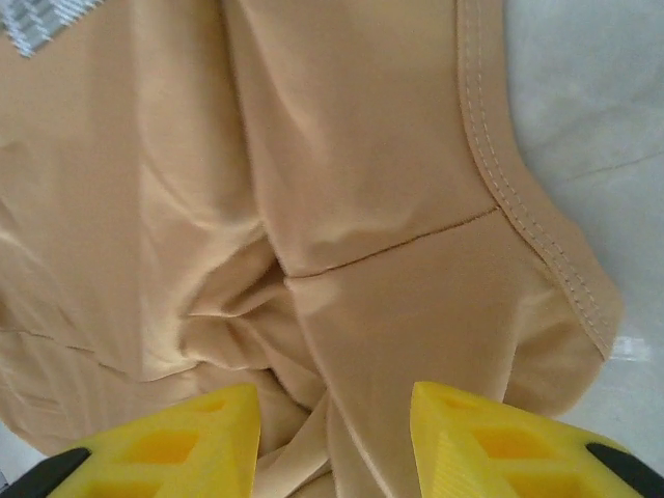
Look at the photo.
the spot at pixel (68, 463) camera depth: 6 cm
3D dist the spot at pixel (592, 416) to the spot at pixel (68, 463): 14 cm
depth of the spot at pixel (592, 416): 13 cm
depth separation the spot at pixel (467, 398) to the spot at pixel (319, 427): 5 cm
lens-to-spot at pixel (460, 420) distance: 7 cm
